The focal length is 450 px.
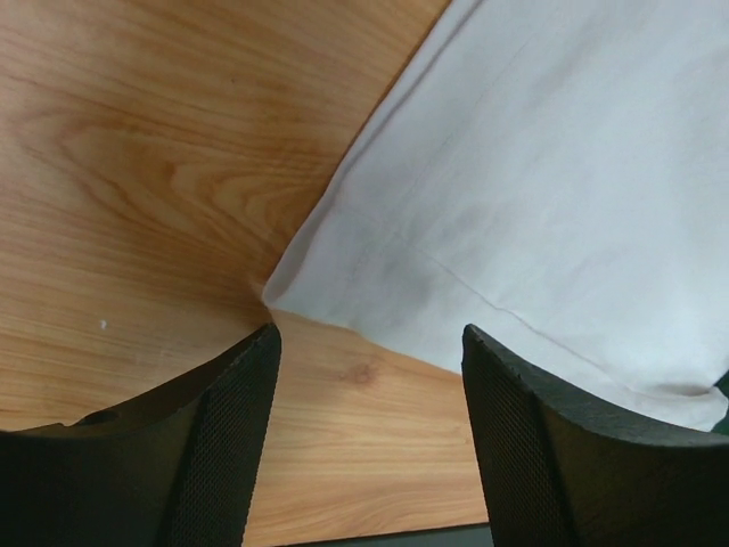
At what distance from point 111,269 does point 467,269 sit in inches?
4.71

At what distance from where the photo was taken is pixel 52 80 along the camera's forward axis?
0.092m

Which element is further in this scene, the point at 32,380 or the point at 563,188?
the point at 563,188

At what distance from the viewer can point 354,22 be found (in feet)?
0.359

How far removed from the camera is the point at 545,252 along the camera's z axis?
0.184 meters

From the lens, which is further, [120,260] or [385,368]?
[385,368]

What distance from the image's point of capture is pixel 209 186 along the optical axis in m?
0.117

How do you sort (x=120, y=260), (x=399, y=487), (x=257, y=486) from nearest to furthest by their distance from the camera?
(x=120, y=260) → (x=257, y=486) → (x=399, y=487)

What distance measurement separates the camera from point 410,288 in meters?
0.165

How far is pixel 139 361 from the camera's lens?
5.38 inches

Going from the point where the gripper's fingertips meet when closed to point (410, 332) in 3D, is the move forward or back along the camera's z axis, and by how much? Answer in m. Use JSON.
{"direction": "forward", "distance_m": 0.029}

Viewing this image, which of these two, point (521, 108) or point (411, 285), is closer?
point (521, 108)

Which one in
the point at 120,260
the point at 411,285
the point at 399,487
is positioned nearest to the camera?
the point at 120,260

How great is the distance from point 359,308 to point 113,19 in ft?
0.351

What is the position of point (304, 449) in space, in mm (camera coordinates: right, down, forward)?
(-29, 75, 192)

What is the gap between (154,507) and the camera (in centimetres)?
6.5

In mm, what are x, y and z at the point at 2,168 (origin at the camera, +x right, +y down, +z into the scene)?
(-82, -24, 97)

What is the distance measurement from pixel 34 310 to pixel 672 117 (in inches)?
8.88

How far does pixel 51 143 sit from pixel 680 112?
20.9 cm

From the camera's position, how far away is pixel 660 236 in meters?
0.212

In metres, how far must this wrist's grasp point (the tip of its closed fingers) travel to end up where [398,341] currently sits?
0.032

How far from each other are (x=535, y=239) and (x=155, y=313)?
0.141 m

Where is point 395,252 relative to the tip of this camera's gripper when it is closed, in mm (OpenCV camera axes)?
(9, -29, 4)

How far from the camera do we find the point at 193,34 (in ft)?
0.321

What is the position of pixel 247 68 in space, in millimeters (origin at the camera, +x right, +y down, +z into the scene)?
(-30, -50, 106)

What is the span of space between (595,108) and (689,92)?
4.8cm

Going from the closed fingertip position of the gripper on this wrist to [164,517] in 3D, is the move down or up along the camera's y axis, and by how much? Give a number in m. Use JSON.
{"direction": "down", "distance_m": 0.017}
